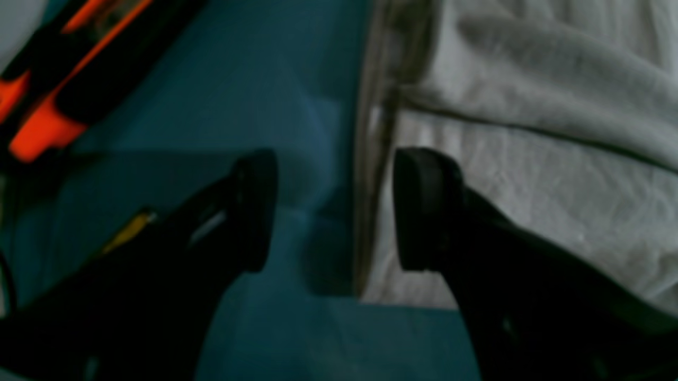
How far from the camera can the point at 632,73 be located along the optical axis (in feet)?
0.503

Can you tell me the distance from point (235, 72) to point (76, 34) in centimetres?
5.7

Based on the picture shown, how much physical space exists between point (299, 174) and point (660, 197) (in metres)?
0.209

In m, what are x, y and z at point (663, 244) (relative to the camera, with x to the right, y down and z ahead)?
(0.191, 0.031, 0.168)

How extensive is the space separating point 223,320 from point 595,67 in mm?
231

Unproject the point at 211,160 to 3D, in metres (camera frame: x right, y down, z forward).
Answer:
(-0.062, -0.016, 0.133)

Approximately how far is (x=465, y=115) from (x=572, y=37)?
0.236 feet

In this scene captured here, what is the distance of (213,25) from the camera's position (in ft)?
0.422

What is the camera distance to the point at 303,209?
140mm

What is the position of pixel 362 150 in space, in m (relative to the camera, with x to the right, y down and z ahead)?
(0.009, -0.021, 0.140)

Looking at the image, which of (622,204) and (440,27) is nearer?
(440,27)

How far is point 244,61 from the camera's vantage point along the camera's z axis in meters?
0.131

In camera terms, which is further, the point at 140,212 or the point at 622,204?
the point at 622,204

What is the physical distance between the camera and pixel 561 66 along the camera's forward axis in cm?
14.8

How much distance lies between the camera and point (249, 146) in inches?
5.29

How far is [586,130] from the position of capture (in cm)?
15.4

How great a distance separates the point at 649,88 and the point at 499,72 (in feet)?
0.297

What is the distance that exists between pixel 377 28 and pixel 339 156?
0.209 feet

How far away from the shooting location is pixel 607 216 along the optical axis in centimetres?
16.1

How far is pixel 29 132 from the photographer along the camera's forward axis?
0.105 m

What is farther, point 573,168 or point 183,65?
point 573,168
